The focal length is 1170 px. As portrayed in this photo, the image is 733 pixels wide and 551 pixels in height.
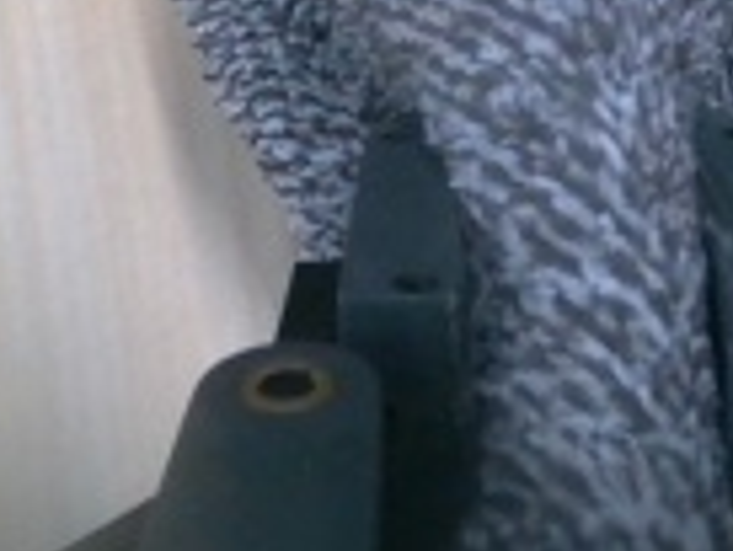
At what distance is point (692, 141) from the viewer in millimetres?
86

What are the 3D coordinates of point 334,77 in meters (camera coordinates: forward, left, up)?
(0.098, 0.003, 0.017)

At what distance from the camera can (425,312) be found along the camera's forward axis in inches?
2.87

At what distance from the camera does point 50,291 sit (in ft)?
0.48

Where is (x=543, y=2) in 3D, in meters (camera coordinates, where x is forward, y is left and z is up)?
(0.086, -0.014, 0.021)

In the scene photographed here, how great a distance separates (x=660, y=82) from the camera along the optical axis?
0.09 meters

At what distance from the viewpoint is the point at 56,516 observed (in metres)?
0.14

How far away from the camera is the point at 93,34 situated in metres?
0.16

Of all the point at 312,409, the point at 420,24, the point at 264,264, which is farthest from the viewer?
the point at 264,264

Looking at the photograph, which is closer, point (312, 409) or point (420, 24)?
point (312, 409)

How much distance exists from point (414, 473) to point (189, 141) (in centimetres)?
8.5

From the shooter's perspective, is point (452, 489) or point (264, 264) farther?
point (264, 264)

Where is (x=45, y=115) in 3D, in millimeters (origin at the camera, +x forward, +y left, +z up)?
(155, 42, 21)

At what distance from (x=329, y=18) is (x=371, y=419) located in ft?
0.14

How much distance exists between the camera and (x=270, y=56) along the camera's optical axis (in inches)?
4.08

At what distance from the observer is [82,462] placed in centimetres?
14.1

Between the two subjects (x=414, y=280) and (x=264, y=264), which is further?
(x=264, y=264)

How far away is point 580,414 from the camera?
0.251 ft

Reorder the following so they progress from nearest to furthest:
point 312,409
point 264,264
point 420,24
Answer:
point 312,409, point 420,24, point 264,264

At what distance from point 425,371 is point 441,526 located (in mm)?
10

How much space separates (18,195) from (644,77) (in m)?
0.09
